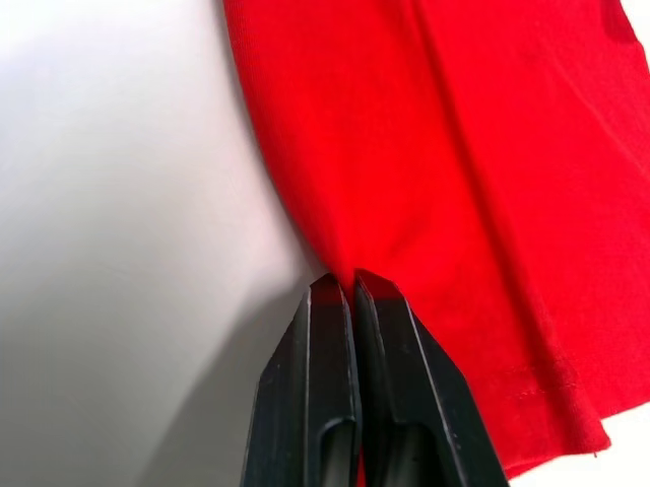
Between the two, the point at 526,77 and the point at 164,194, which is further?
the point at 526,77

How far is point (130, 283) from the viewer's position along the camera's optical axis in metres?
0.084

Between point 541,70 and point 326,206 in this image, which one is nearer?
point 326,206

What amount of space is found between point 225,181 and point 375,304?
0.164ft

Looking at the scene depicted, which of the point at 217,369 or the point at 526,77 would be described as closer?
the point at 217,369

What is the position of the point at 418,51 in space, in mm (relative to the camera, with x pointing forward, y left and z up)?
(132, -31, 63)

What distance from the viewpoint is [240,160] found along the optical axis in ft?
0.334

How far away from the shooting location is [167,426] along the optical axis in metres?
0.078

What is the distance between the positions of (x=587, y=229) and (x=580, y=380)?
0.056 meters

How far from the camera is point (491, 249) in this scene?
0.384 ft

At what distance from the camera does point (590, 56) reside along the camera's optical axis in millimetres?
171

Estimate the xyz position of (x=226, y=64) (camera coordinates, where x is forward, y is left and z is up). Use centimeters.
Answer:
(10.7, 2.7, 4.8)

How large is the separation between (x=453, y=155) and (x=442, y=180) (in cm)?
1.1

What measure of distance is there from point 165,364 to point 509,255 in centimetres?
9.8

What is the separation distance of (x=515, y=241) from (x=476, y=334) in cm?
3.4

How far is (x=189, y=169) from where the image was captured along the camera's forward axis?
9.7cm

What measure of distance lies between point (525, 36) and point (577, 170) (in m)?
0.060

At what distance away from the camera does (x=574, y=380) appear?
103 mm

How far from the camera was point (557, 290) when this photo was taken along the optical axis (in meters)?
0.120

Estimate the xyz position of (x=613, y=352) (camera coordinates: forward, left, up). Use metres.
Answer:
(0.113, -0.083, -0.032)

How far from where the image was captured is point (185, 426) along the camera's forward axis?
7.9 centimetres
